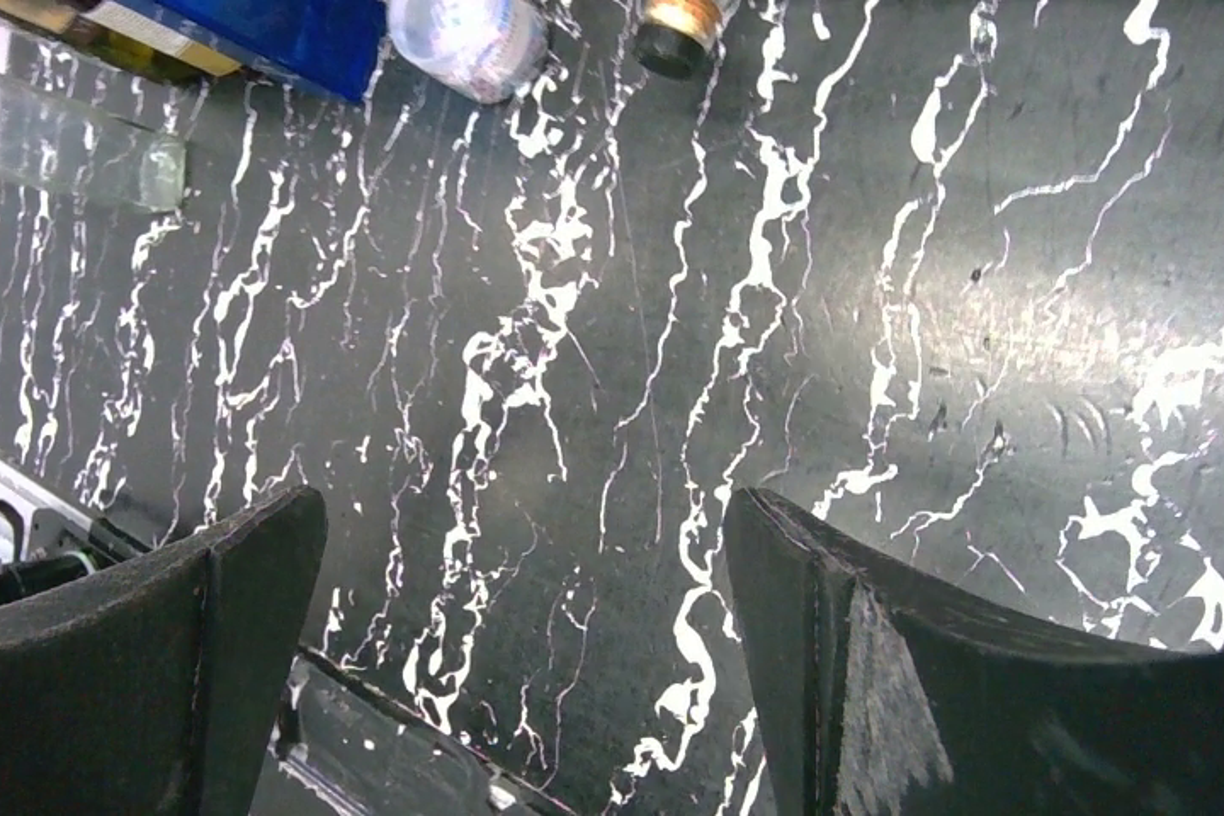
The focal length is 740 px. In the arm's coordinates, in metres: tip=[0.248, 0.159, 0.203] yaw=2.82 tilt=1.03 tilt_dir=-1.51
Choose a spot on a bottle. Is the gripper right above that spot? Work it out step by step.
Bottle: at (475, 41)
Spot straight below the gripper: (773, 473)
Offset right in the image ≈ -0.119 m
Offset up in the image ≈ 0.198 m
Image right, in the arm's axes = (cos(yaw), sin(yaw)) = (cos(2.82), sin(2.82)) = (-0.949, 0.316)
Image up, in the arm's axes = (-sin(yaw), cos(yaw)) = (-0.316, -0.949)
Move = offset right × image right + offset up × image up = -0.119 × (-0.949, 0.316) + 0.198 × (-0.316, -0.949) = (0.050, -0.226) m
New position = tip + move = (0.248, 0.159) + (0.050, -0.226) = (0.298, -0.067) m
Distance to move = √(0.050² + (-0.226)²) = 0.231 m
Lined up (within 0.02 m)? 0.231 ≥ 0.02, so no
